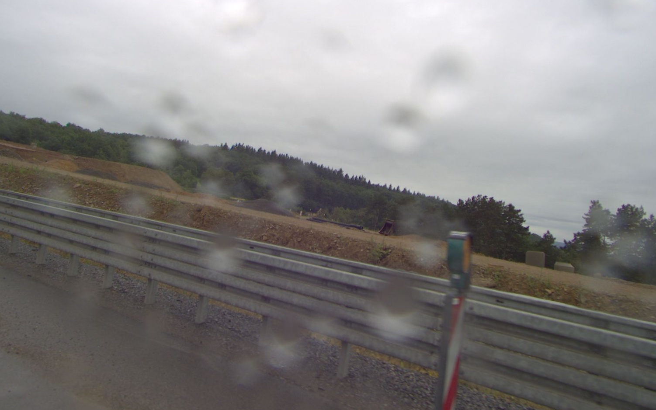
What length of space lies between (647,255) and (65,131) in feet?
259

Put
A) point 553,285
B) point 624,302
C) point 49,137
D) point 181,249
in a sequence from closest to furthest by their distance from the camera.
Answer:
1. point 181,249
2. point 624,302
3. point 553,285
4. point 49,137

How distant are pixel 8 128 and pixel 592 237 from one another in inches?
3312

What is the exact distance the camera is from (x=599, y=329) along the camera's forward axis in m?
9.19

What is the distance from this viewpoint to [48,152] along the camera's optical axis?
12.1 meters

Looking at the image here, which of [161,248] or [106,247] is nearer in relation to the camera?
[161,248]

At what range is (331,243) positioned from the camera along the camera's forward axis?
13.5 meters

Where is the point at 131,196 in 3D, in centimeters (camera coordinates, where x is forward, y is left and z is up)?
(1896, 881, 35)

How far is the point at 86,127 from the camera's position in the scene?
12.5m

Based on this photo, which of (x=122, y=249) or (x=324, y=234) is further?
(x=324, y=234)

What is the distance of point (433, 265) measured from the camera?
454 inches

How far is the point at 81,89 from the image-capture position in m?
12.4

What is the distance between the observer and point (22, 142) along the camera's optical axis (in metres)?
11.8

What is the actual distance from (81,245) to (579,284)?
1105cm

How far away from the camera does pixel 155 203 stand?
17764 millimetres

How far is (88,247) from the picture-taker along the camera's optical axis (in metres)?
6.47

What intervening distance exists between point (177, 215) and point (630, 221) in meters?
77.5

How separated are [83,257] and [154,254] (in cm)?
153

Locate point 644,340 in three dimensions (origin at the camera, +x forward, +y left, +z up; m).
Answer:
(8.84, -6.26, -2.59)

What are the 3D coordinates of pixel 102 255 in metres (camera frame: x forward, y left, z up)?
(6.18, 3.30, -0.71)

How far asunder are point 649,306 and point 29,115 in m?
16.0

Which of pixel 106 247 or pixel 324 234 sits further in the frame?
pixel 324 234

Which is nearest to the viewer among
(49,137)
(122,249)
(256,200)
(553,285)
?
(122,249)
